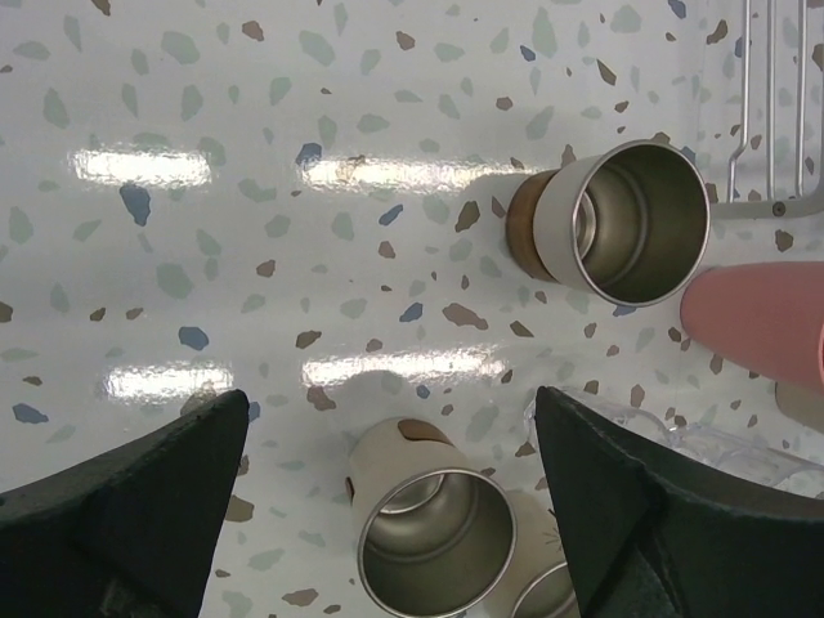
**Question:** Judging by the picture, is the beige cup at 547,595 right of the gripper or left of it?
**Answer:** right

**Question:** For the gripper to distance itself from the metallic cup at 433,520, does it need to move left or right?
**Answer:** left

